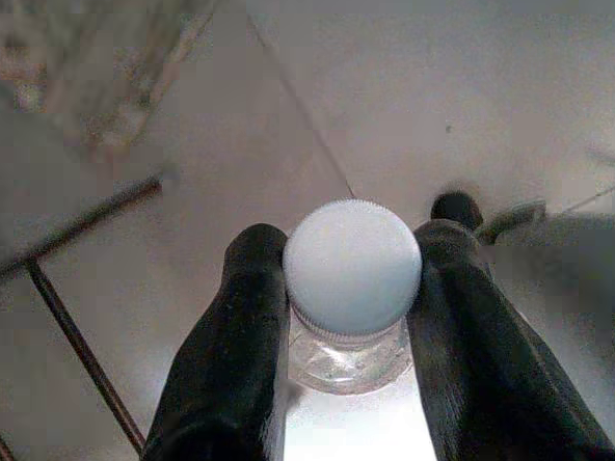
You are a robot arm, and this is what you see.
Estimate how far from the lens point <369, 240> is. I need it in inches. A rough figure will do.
approximately 3 inches
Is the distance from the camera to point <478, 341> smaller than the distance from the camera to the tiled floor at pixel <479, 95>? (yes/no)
yes
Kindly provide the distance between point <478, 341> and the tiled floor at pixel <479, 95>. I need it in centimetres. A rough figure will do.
approximately 54 centimetres
